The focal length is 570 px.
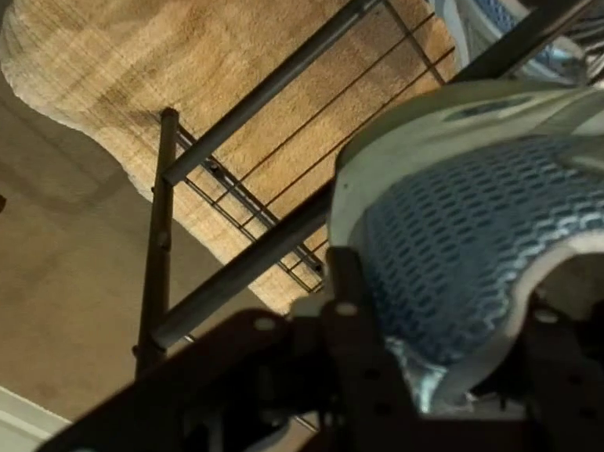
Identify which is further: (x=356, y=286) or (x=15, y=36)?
(x=15, y=36)

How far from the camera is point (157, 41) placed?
50.0cm

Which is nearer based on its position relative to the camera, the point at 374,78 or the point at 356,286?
the point at 356,286

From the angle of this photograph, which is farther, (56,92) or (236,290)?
(56,92)

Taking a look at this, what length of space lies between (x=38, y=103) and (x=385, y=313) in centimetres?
48.5

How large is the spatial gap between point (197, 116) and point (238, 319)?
0.443m

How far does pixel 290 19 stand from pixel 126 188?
3.223 feet

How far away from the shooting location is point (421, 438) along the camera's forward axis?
8.3 cm

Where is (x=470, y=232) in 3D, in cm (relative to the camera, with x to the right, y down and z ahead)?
(3.8, 0.1, 13.2)

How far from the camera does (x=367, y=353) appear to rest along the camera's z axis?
0.346ft

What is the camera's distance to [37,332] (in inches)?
62.14

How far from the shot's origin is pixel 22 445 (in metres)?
1.585

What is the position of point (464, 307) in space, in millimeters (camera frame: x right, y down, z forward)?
(33, 17, 122)

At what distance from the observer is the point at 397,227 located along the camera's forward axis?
146 millimetres

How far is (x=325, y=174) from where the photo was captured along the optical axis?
59.6cm

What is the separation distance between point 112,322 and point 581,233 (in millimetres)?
1615

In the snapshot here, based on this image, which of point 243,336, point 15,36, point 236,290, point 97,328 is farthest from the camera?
point 97,328

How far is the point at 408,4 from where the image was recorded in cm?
51.7

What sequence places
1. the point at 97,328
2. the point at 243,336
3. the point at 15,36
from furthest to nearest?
the point at 97,328 > the point at 15,36 > the point at 243,336

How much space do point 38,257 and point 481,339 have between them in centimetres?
152.1

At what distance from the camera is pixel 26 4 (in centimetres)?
47.0

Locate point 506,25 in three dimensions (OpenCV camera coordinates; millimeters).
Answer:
(110, -109, 321)

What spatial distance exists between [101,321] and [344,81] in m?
1.271
